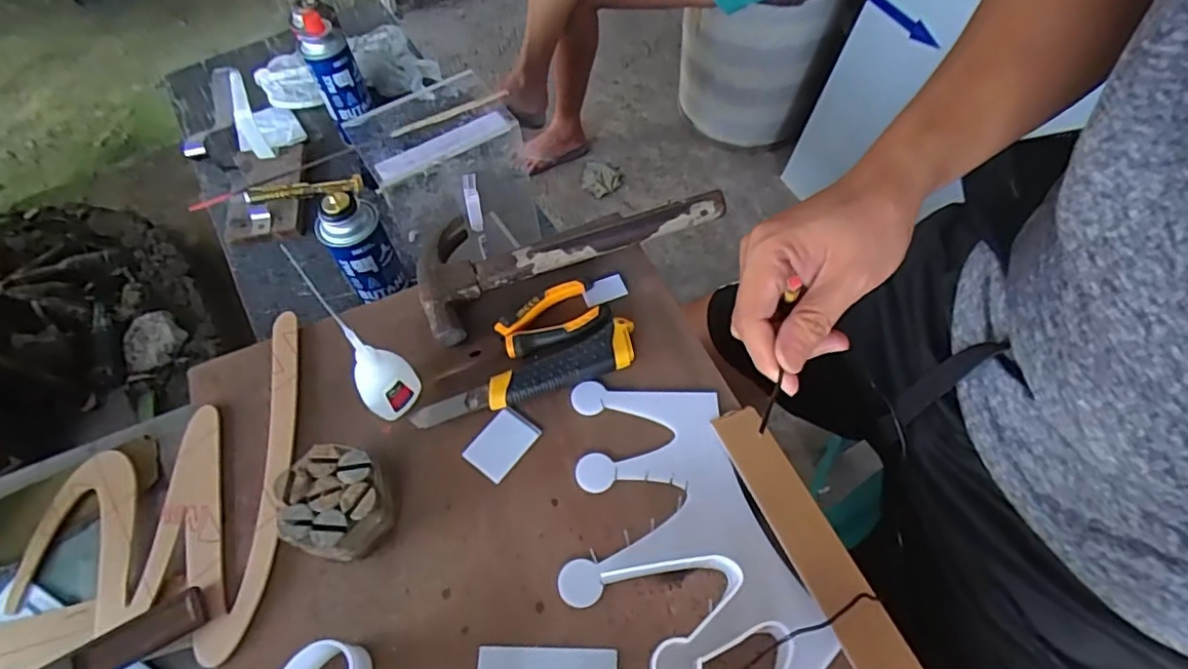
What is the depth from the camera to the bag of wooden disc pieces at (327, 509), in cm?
44.7
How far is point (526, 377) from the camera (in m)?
0.499
